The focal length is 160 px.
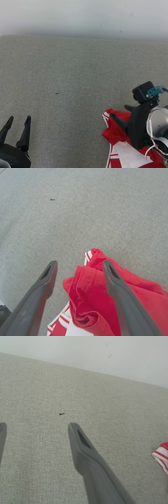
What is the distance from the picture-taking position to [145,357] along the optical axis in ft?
2.152

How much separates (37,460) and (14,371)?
0.209 m

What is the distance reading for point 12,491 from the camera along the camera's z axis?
161 millimetres

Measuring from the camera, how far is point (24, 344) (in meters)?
0.499

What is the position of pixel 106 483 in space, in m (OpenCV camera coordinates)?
(0.009, 0.026, 0.072)

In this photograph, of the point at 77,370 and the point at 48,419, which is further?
the point at 77,370

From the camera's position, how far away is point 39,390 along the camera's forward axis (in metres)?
0.285

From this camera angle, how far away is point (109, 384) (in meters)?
0.412

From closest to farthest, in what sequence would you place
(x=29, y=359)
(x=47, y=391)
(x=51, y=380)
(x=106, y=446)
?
(x=106, y=446), (x=47, y=391), (x=51, y=380), (x=29, y=359)

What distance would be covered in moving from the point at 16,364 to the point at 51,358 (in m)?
0.252

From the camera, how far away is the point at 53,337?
1.672 feet

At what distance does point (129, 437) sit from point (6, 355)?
0.339m

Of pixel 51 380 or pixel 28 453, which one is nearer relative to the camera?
pixel 28 453

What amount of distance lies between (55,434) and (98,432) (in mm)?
71

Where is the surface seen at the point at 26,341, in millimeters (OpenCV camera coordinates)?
(-190, -270, 493)

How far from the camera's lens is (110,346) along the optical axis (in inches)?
23.12

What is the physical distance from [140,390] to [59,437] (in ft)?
0.970

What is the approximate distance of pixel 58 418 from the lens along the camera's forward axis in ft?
0.831

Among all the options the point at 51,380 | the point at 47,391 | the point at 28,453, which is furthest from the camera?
the point at 51,380

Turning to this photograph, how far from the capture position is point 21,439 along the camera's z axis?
0.202m

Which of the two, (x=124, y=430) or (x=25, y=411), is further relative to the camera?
(x=124, y=430)

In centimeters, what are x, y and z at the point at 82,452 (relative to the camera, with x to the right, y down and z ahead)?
(-0.1, 1.6, 8.3)

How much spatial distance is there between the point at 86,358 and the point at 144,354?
0.214 m
